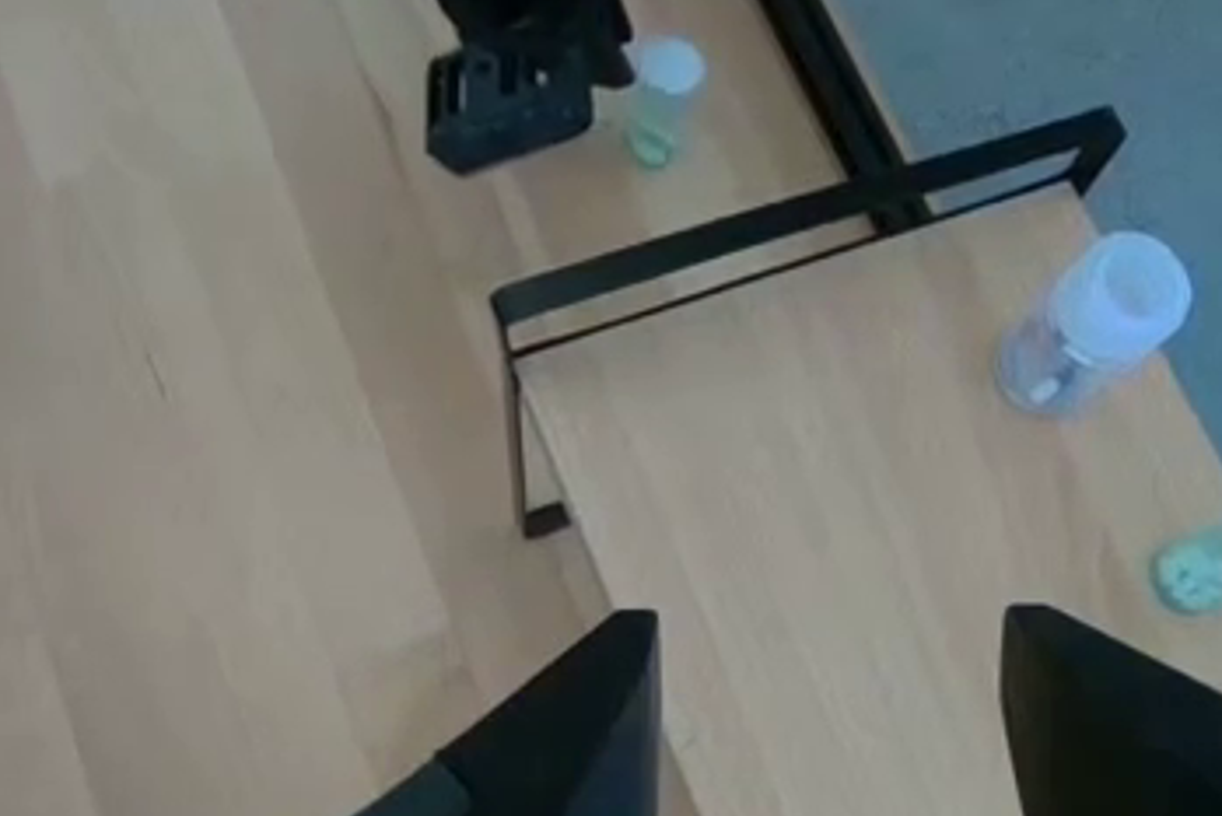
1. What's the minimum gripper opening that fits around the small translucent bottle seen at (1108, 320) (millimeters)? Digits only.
29
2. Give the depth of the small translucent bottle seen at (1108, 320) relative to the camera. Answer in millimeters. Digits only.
301
